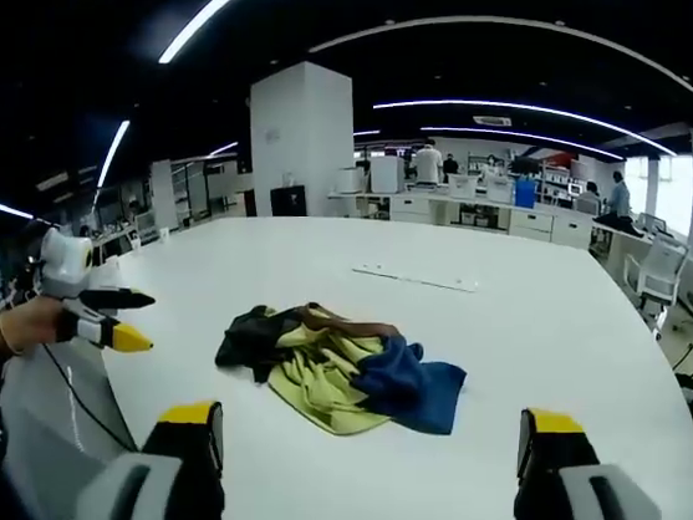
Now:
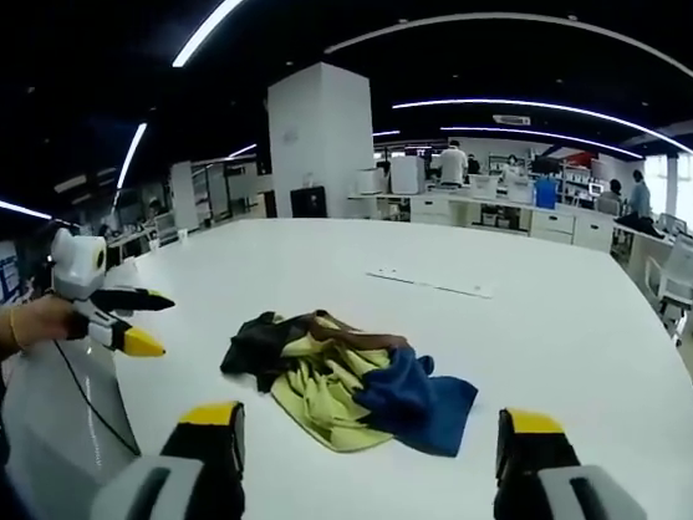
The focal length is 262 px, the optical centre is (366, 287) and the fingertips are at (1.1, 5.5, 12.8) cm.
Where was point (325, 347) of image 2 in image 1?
[319, 337]
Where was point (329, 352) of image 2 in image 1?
[323, 342]
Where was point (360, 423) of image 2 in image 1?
[358, 407]
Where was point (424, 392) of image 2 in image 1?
[417, 376]
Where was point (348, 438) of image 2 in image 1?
[348, 421]
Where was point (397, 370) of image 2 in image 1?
[390, 355]
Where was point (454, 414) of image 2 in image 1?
[446, 395]
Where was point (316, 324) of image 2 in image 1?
[310, 314]
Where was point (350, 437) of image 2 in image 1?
[349, 420]
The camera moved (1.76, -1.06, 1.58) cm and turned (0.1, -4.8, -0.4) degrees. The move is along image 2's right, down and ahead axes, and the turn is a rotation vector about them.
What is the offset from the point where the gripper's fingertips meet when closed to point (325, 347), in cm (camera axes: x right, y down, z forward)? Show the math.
Same point in image 1: (319, 337)
Lens distortion: small
Corrected for the turn = (319, 337) rotated by (-0.1, 4.8, 0.4) degrees = (341, 337)
Parallax in x = 341 - 325 = 16 px
Pixels from centre = 341 - 366 = -25 px
Depth = (focal length · move right - pixels from centre · move ahead) / parallax = (262 · 1.76 - (-25) · 1.58) / 16 = (461.12 - (-39.5)) / 16 = 500.62 / 16 = 31.3 cm
Right of the camera ≈ -5.0 cm
Down from the camera ≈ 7.4 cm
From the fingertips = (right, down, depth) - fingertips = (-5.0, 7.4, 31.3) - (1.1, 5.5, 12.8) = (-6.1, 1.9, 18.5) cm
Between the fingers? no
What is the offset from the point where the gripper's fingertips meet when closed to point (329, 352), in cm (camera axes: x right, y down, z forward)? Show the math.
Same point in image 1: (323, 342)
Lens distortion: small
Corrected for the turn = (323, 342) rotated by (-0.1, 4.8, 0.4) degrees = (345, 342)
Parallax in x = 345 - 329 = 16 px
Pixels from centre = 345 - 366 = -21 px
Depth = (focal length · move right - pixels from centre · move ahead) / parallax = (262 · 1.76 - (-21) · 1.58) / 16 = (461.12 - (-33.18)) / 16 = 494.3 / 16 = 30.9 cm
Right of the camera ≈ -4.5 cm
Down from the camera ≈ 7.9 cm
From the fingertips = (right, down, depth) - fingertips = (-4.5, 7.9, 30.9) - (1.1, 5.5, 12.8) = (-5.6, 2.4, 18.1) cm
Between the fingers? no
